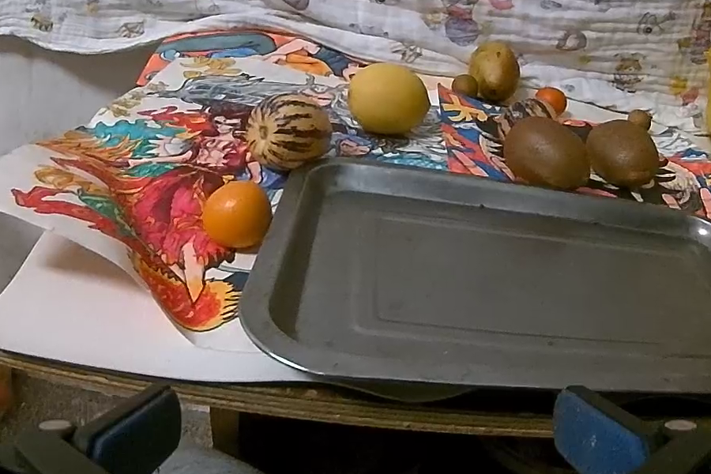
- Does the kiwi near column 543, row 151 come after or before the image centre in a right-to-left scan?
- Before.
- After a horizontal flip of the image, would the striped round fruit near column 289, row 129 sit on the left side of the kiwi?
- No.
